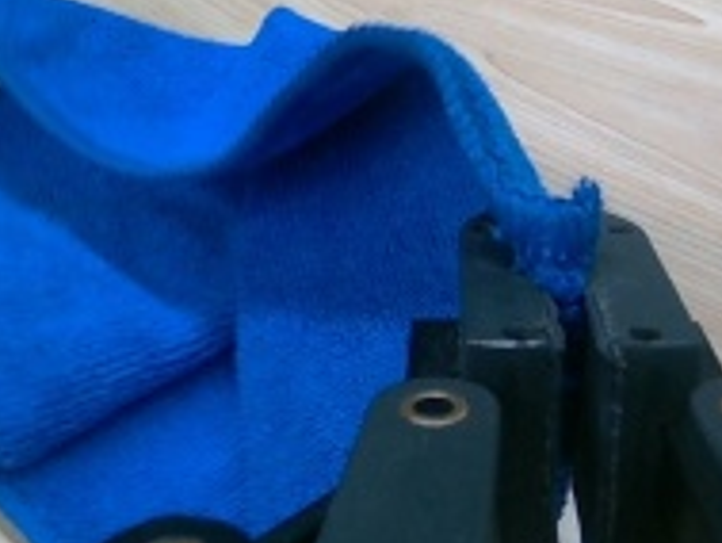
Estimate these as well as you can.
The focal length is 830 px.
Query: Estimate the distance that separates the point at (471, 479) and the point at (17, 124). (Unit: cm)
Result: 20.7
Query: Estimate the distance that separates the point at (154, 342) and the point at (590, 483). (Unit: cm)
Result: 14.9
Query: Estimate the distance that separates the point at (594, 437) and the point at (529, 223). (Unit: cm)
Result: 3.3
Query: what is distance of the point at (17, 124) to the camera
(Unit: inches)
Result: 9.3
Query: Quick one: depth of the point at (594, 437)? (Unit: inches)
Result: 3.1
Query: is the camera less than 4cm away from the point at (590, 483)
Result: no
